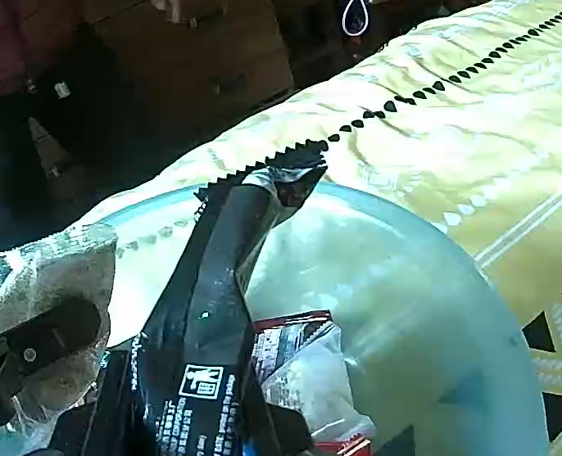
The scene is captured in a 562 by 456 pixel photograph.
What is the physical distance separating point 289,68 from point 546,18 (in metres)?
0.711

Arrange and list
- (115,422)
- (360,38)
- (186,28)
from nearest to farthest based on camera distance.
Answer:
(115,422), (186,28), (360,38)

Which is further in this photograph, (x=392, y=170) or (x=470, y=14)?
(x=470, y=14)

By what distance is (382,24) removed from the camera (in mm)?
1239

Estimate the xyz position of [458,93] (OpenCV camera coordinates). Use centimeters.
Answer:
(22.1, -16.1, 57.1)

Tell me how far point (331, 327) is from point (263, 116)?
14.90 inches

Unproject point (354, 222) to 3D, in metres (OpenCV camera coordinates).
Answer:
(0.045, -0.004, 0.303)

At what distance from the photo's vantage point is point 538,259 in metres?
0.392

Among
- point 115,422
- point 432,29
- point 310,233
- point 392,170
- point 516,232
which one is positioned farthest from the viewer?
point 432,29

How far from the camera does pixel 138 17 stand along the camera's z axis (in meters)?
0.988

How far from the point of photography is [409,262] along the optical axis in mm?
269

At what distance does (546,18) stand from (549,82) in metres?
0.214

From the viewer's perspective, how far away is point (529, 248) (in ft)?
1.317

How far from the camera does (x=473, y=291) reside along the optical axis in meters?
0.232

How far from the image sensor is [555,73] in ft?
1.856

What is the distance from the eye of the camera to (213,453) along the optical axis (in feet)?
0.295

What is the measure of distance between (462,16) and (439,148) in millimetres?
344

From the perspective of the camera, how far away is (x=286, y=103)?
0.632 meters

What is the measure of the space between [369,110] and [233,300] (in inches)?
19.78

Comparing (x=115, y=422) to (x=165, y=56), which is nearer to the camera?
(x=115, y=422)

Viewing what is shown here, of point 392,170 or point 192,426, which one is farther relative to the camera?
point 392,170

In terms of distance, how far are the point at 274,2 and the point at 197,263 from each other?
121.9cm

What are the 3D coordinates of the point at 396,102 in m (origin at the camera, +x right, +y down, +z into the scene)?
(0.142, -0.149, 0.582)
